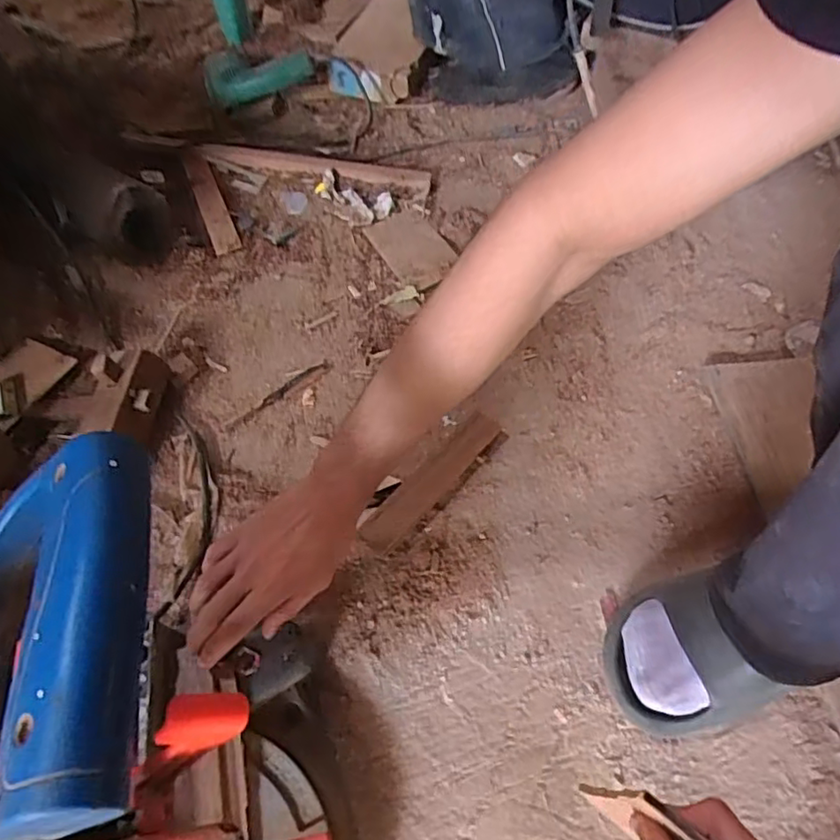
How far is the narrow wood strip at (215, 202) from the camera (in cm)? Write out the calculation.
Edges: (188, 149), (230, 253)
Physical size ≈ 16.7 cm
Size in pixels = sqrt((230 - 188)^2 + (253 - 149)^2) = 112 px
Focal length ≈ 600 px
Distance from the camera = focal length * physical size / size in pixels = 600 * 16.7 / 112 = 89.5 cm
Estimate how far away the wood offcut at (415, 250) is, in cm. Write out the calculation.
Edges: (387, 217), (440, 282)
Physical size ≈ 11.4 cm
Size in pixels = sqrt((440 - 387)^2 + (282 - 217)^2) = 84 px
Distance from the camera = focal length * physical size / size in pixels = 600 * 11.4 / 84 = 81.4 cm
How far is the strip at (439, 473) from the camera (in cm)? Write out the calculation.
Edges: (366, 544), (498, 422)
Physical size ≈ 18.4 cm
Size in pixels = sqrt((498 - 366)^2 + (544 - 422)^2) = 180 px
Distance from the camera = focal length * physical size / size in pixels = 600 * 18.4 / 180 = 61.3 cm
